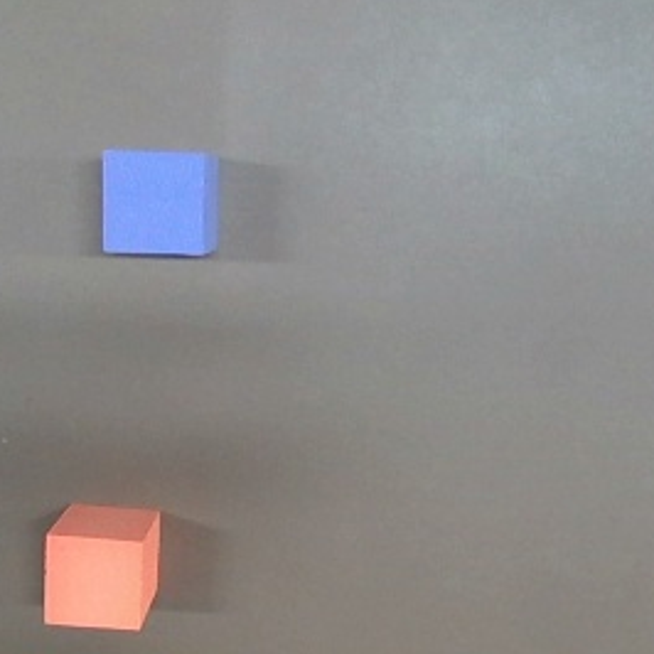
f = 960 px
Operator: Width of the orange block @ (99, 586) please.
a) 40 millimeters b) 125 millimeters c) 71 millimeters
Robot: c
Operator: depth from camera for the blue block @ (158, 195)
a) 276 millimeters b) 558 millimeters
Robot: b
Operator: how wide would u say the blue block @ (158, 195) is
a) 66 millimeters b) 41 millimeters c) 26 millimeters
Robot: a
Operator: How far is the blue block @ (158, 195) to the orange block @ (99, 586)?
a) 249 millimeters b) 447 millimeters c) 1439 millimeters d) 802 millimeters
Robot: a
